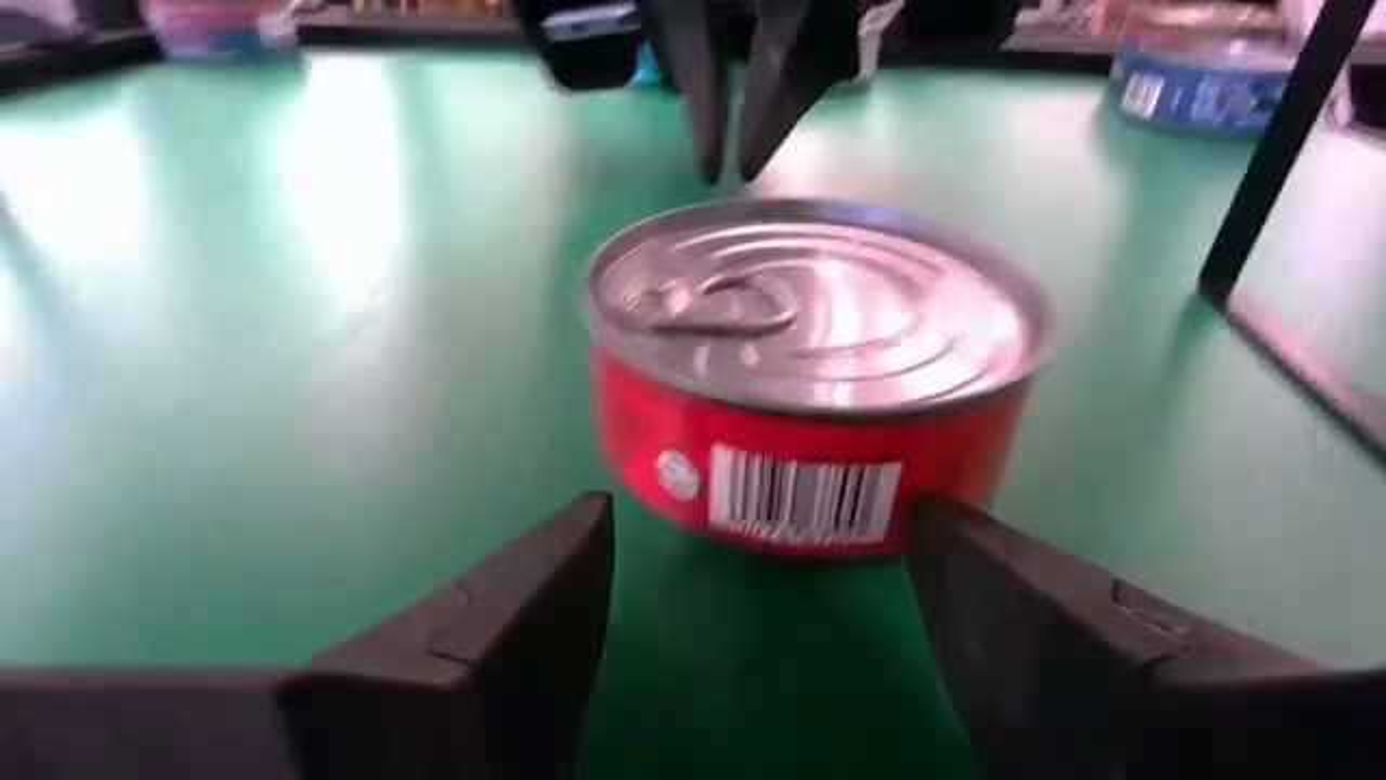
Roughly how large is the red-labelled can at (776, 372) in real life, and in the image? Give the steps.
Real size ~ 6.7 cm
Endpoints: (592, 342), (1019, 413)
Size in pixels = sqrt((1019 - 592)**2 + (413 - 342)**2) = 433 px
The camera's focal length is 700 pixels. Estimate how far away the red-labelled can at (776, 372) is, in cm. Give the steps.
Distance = focal length * real size / size in pixels = 700 * 6.7 / 433 = 10.8 cm
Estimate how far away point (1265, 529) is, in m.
0.125
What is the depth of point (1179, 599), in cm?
11.2
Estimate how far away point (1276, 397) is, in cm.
16.0
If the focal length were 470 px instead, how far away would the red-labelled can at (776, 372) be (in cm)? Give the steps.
Distance = focal length * real size / size in pixels = 470 * 6.7 / 433 = 7.3 cm
